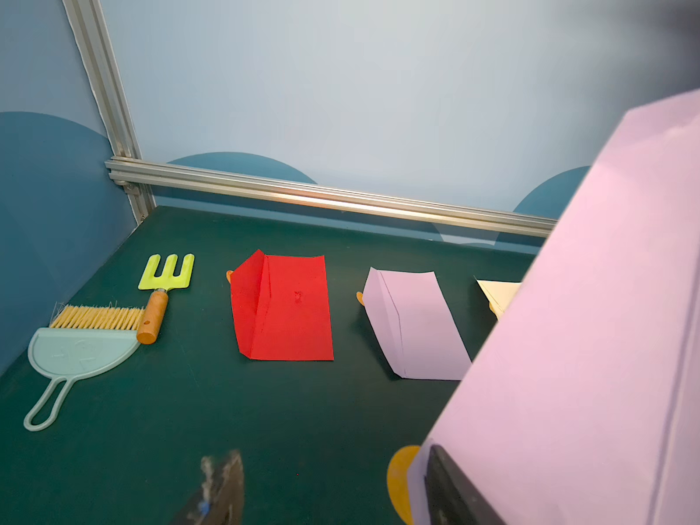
closer to camera: point 239,287 or point 228,210? point 239,287
Give me the depth of point 138,377. Use cm. 31.9
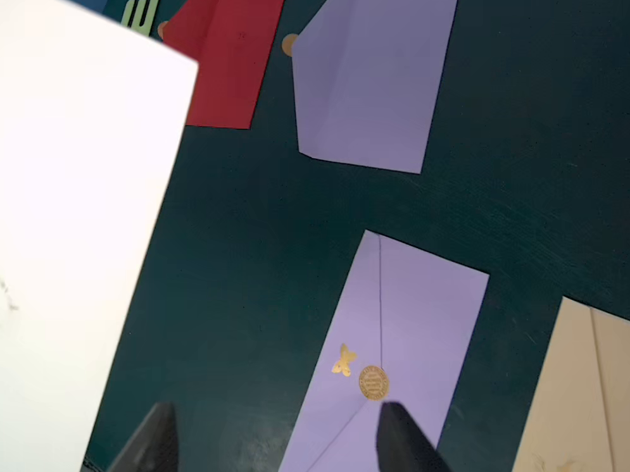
closer to camera: point 300,81 or point 465,366? point 465,366
Give me the depth of point 373,145. Use cm. 43.2
